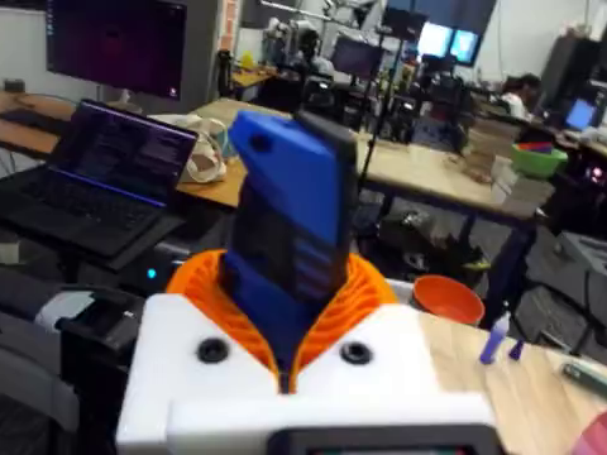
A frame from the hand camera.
The surface at (477, 288) — depth? It's about 2.58 m away.
I'm checking: the surface at (397, 253) further than 3.7 m from the camera? No.
Does the surface at (39, 118) appear deeper in the image than the surface at (359, 92)? No.
Estimate depth: the surface at (579, 140). 4.22 m.
